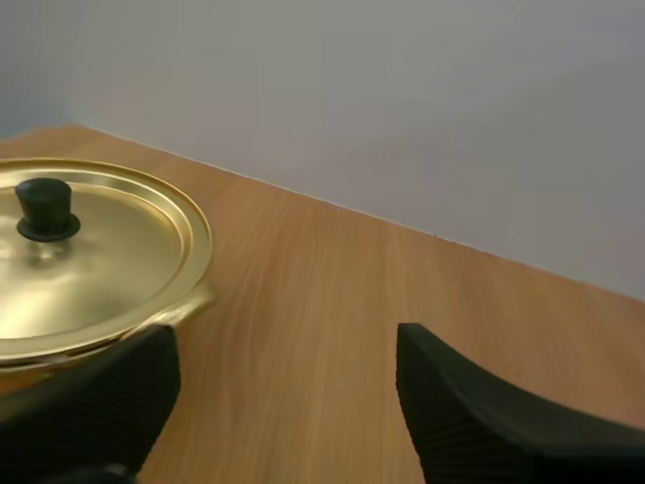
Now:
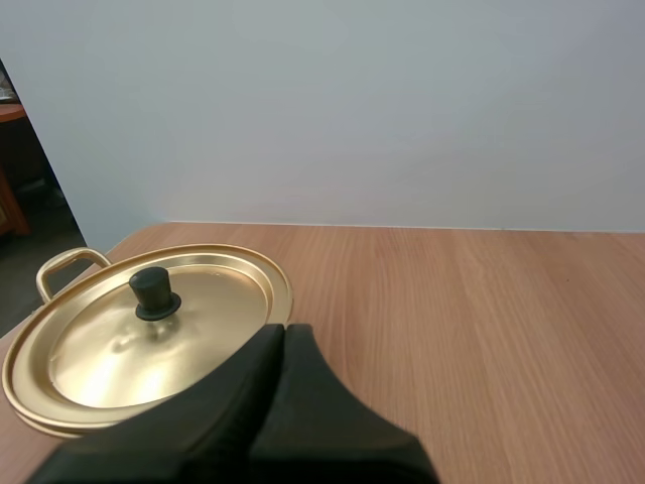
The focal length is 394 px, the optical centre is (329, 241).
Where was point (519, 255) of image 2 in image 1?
[443, 264]
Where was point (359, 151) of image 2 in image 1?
[320, 117]
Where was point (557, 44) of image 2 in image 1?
[538, 75]
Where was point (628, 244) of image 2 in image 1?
[536, 279]
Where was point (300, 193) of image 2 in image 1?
[248, 141]
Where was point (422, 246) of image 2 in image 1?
[356, 231]
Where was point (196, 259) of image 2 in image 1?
[111, 182]
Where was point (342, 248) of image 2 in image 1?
[276, 211]
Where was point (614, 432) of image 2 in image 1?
hidden
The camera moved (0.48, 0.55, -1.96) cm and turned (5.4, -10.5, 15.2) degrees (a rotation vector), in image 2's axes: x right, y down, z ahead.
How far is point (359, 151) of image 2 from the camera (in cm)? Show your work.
Same point in image 1: (320, 117)
Lens distortion: small
Corrected for the turn = (320, 117) rotated by (-5.4, 10.5, -15.2) degrees = (364, 153)
Shift in x = 364 − 359 = 5 px, too small to triangulate
Depth by eye ≈ 45.5 cm
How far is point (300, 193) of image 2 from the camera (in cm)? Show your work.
Same point in image 1: (248, 141)
Lens distortion: small
Corrected for the turn = (248, 141) rotated by (-5.4, 10.5, -15.2) degrees = (304, 196)
Shift in x = 304 − 300 = 4 px, too small to triangulate
Depth by eye ≈ 49.2 cm
